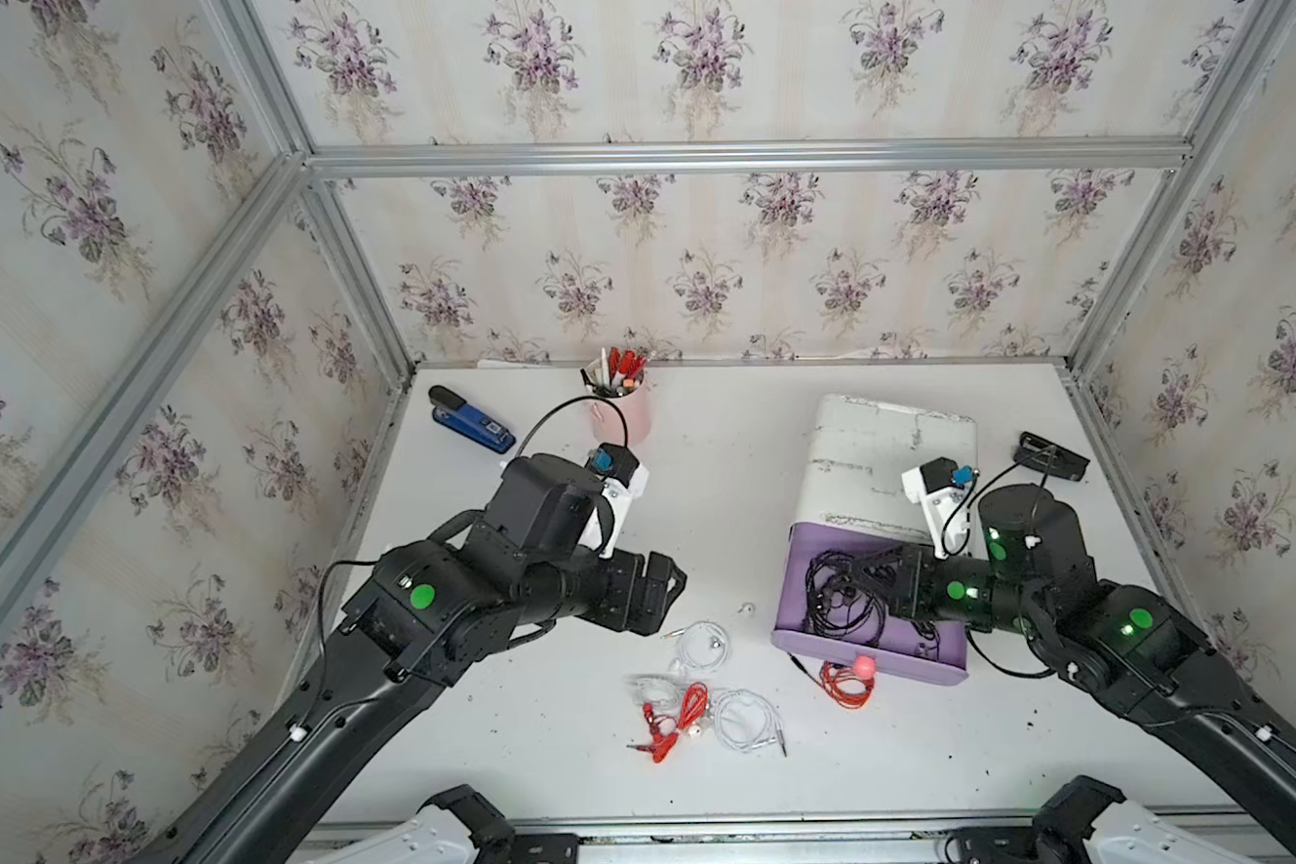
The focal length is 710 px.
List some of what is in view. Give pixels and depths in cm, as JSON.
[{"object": "purple top drawer", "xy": [822, 608], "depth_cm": 77.0}, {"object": "black wired earphones coiled", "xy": [926, 630], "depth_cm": 76.7}, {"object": "pink pen cup", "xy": [636, 406], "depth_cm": 105.1}, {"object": "black stapler", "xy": [1033, 450], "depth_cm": 109.3}, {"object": "red wired earphones coiled", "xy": [851, 686], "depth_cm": 88.1}, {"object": "white drawer cabinet", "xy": [859, 452], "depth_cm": 82.4}]
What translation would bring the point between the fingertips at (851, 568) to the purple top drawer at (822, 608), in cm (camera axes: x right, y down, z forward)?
-2.2, 5.4, 5.3
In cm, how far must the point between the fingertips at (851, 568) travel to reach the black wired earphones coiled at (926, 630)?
12.8
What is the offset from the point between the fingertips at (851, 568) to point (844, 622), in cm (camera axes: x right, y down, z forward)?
-0.7, 5.5, -0.1
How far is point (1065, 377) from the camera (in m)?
1.247
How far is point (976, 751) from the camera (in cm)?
83.5
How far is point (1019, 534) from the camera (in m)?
0.538
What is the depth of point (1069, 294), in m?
1.187
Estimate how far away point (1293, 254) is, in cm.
84.0
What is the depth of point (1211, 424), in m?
0.989
